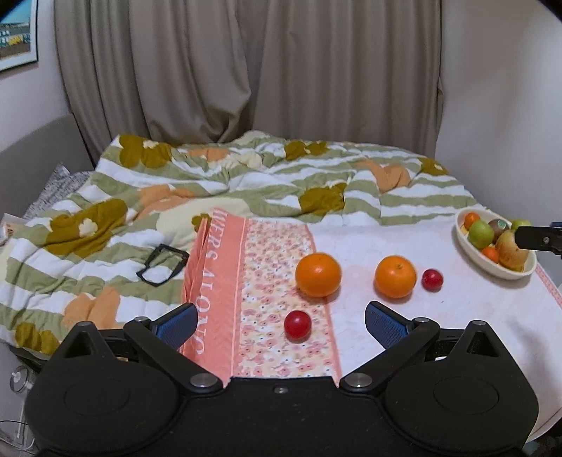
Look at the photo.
how far is the striped quilt near 245,179 from the white cloth near 359,337 in real life
No need to be exact. -> 76 cm
The striped quilt near 245,179: less than 40 cm from camera? -> No
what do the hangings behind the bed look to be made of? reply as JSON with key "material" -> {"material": "fabric"}
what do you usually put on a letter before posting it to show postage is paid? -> a stamp
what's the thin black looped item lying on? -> It's lying on the striped quilt on the bed.
How far does the camera sit from the bowl near 471,249? No need to be exact. -> 35 cm
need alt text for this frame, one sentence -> A black two-sided gripper reaches toward round fruit on a table, with a quilt-covered bed and grey curtains behind.
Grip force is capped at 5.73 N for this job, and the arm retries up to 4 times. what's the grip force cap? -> 5.73 N
What is the depth value of the white cloth near 359,337? No need to be exact. -> 28 cm
